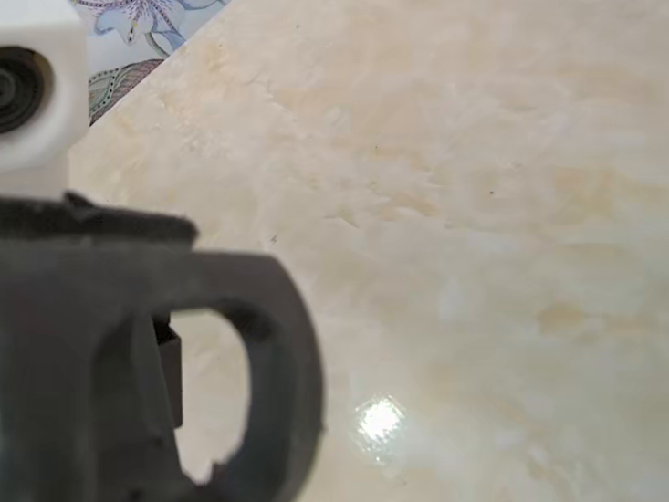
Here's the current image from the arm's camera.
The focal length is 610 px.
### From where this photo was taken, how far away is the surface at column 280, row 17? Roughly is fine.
24 in

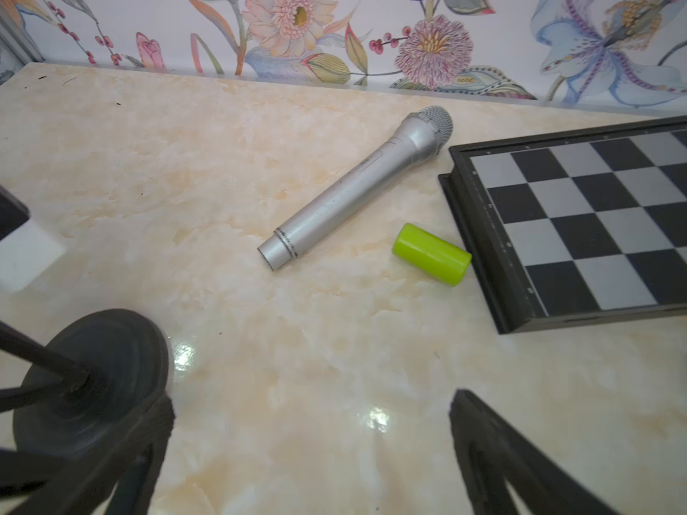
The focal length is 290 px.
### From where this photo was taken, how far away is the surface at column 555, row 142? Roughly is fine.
12 in

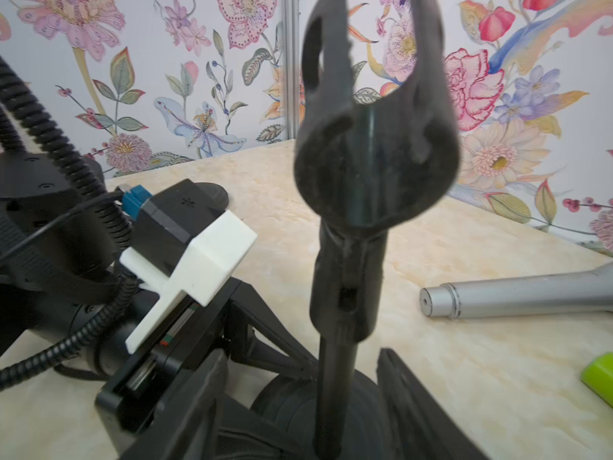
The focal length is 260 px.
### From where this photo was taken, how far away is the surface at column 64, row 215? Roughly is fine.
5 in

